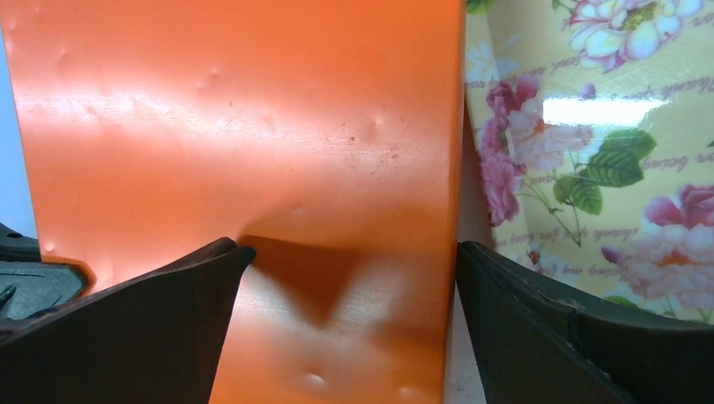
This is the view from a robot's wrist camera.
> How far from pixel [174, 285] is the lid near [253, 125]? (in mm) Leave out the unit.
67
> What depth would a depth sensor at the camera report for the lid near [253, 125]? (in mm) Leave out the unit.
138
> What's the distance from my viewpoint to pixel [484, 114]? (in mm) Leave out the unit.
154
> Less than 200 millimetres from the camera: is that where pixel [444, 299] is? Reply YES or NO.
YES
> Which lies at the greater depth: pixel [566, 90] or pixel [492, 275]?
pixel [566, 90]
